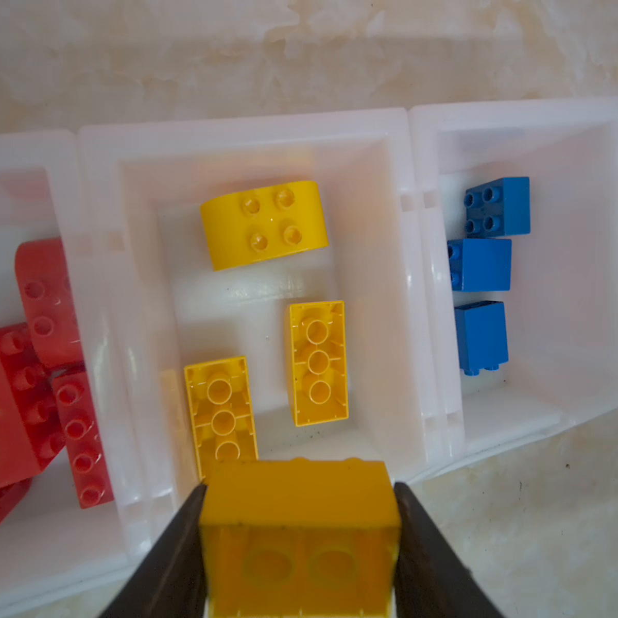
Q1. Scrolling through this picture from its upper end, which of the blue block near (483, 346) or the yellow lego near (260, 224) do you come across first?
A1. the yellow lego

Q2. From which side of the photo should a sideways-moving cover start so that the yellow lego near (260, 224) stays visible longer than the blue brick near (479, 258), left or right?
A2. right

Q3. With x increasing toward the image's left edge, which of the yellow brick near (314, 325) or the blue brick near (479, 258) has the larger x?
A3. the yellow brick

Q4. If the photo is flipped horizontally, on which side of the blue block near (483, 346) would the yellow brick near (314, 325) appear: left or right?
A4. right

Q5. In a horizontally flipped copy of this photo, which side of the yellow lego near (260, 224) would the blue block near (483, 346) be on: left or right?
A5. left

